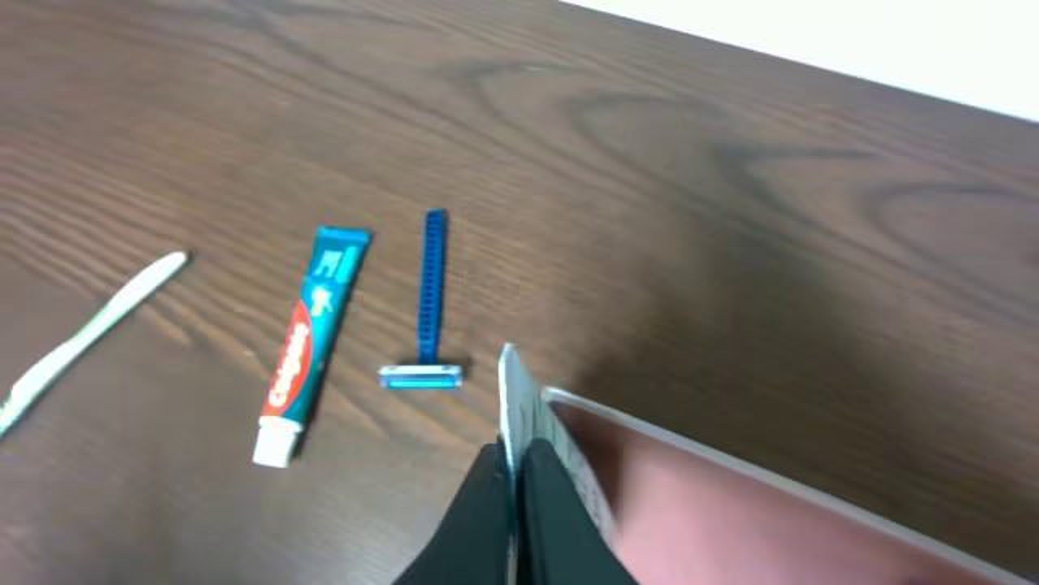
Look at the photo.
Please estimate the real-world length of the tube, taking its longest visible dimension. 0.145m
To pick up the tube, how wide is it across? 0.024m
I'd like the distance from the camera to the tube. 0.329m
